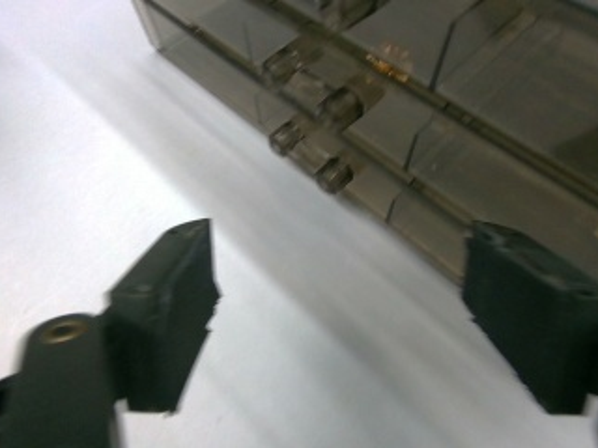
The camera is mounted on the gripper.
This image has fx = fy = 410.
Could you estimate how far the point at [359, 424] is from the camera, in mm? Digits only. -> 128
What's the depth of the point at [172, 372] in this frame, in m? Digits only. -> 0.066
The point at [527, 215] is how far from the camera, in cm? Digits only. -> 8.6
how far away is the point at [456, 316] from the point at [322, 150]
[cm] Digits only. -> 7.6
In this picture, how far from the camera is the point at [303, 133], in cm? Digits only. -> 15.2
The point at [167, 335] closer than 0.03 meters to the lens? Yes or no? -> No
